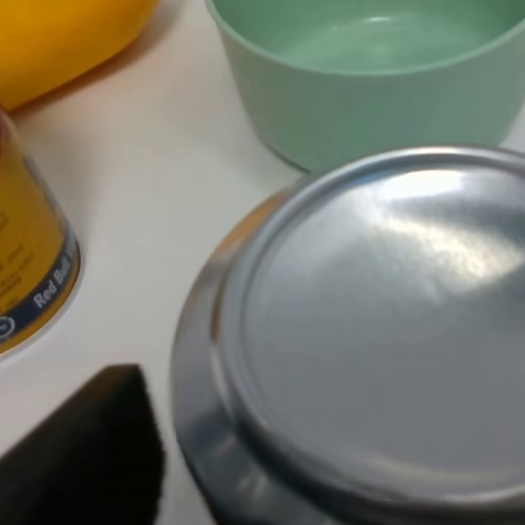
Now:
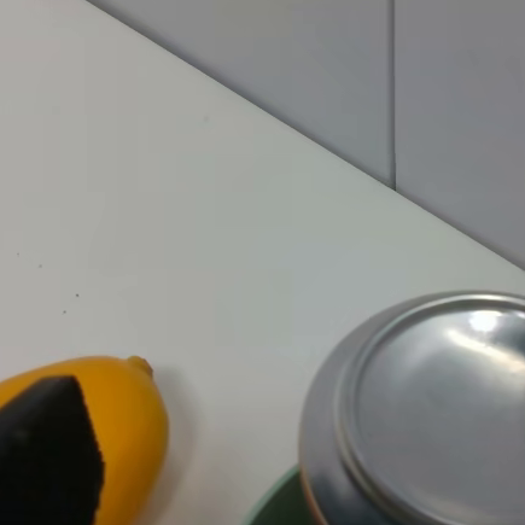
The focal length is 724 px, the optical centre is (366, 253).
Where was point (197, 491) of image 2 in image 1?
[189, 33]
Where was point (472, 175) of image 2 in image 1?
out of view
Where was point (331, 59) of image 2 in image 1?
out of view
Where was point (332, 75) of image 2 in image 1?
out of view
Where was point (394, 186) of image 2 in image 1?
out of view
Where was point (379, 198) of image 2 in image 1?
out of view
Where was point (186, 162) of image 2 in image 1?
out of view
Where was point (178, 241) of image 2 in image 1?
out of view
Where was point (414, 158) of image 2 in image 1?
out of view
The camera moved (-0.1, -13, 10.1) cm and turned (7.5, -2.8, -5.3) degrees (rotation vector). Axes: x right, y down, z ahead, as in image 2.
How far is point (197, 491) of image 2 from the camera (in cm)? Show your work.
In image 1: (189, 33)
Lens distortion: small
Corrected for the turn = (189, 33) rotated by (-7.5, 2.8, 5.3) degrees = (247, 122)
Disparity in y = 122 - 491 = -369 px
Pixels from centre = 122 - 253 = -131 px
Depth = (focal length * move down - pixels from centre * move ahead) / disparity = (724 * (-13) - (-131) * 10.1) / (-369) = (-9412 - (-1323.1)) / (-369) = -8088.9 / (-369) = 21.9 cm
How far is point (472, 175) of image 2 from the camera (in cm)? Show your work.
In image 1: out of view, so can't triangulate
Depth by eye ≈ 27.8 cm
